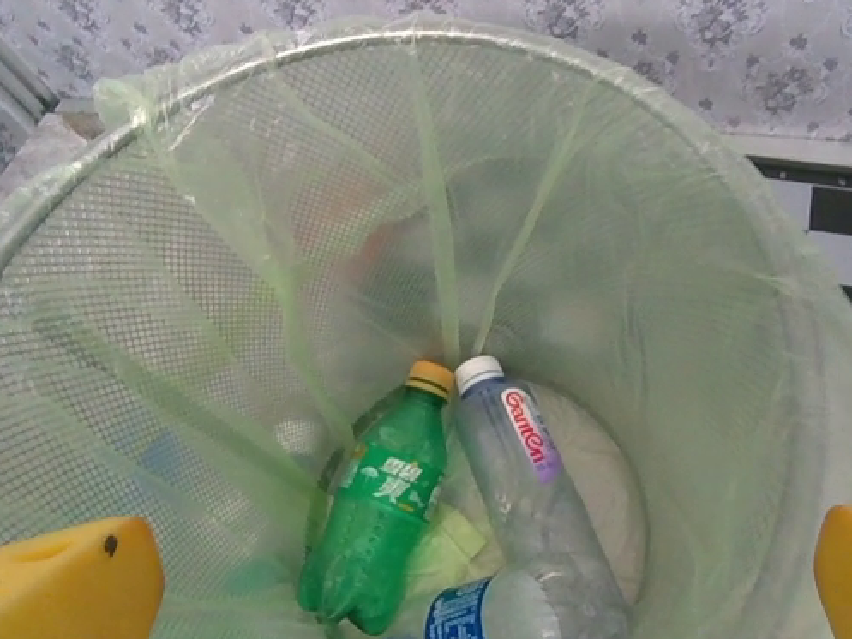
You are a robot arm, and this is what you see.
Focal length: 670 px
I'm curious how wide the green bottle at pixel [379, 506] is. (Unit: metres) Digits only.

0.057

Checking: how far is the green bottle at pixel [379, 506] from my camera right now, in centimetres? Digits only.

38.7

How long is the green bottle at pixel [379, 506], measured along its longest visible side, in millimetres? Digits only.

149

